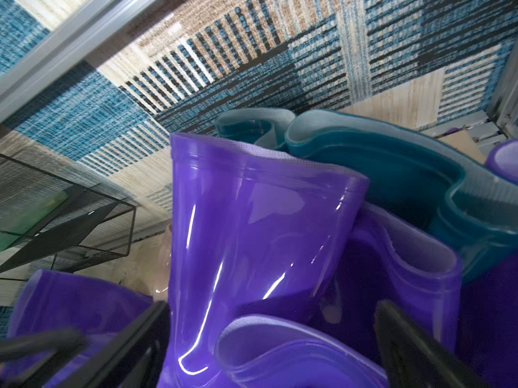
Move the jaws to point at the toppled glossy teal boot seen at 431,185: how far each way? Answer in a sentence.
Slide 10.4 centimetres right and 2.7 centimetres up.
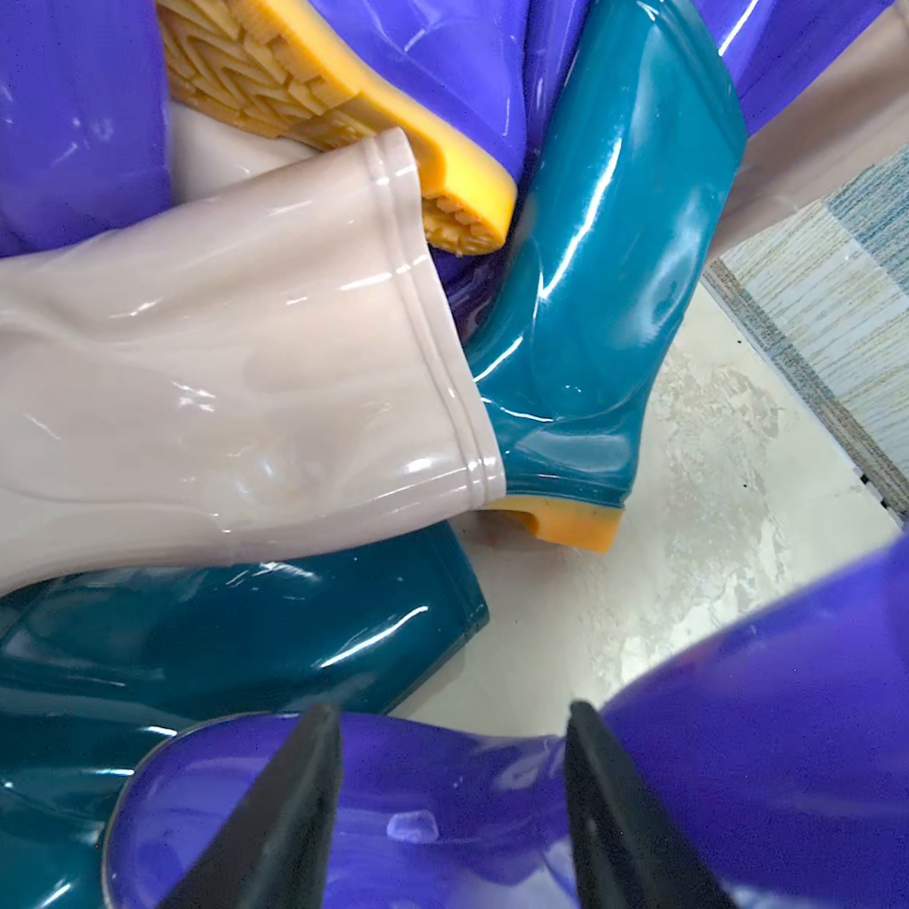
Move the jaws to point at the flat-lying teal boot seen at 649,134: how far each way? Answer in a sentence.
Slide 10.5 centimetres right and 10.3 centimetres up.
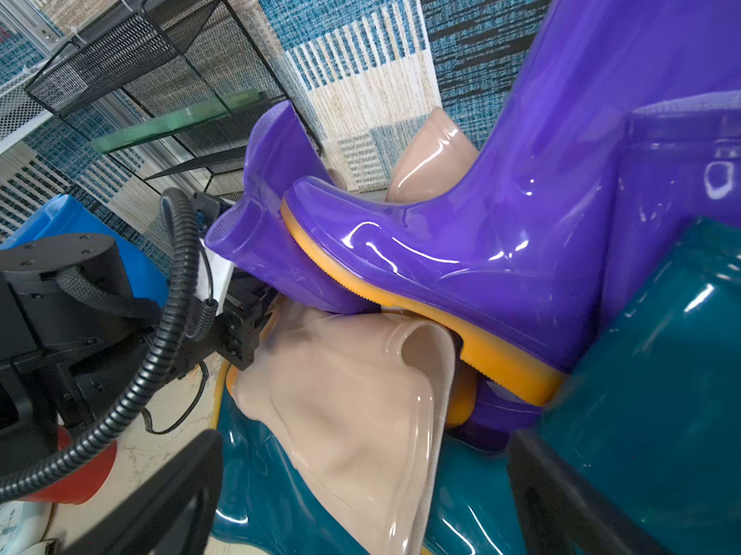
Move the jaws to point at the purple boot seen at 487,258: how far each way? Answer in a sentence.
Slide 7.2 centimetres right and 1.0 centimetres up.
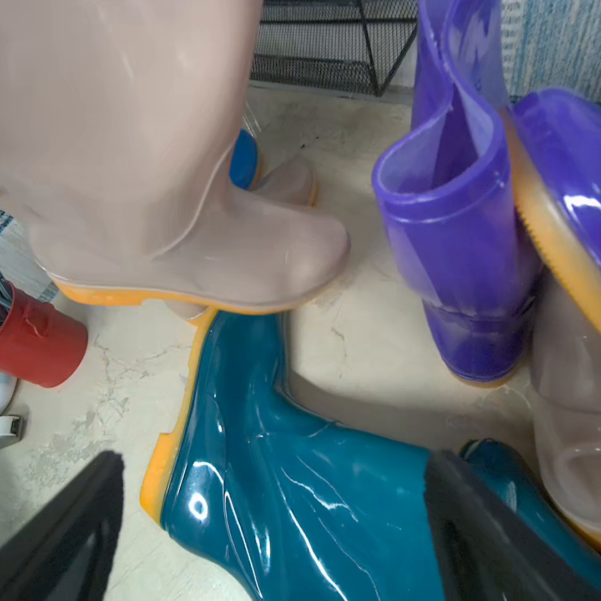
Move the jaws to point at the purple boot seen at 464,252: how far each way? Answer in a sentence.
Slide 7.6 centimetres right and 2.4 centimetres up.
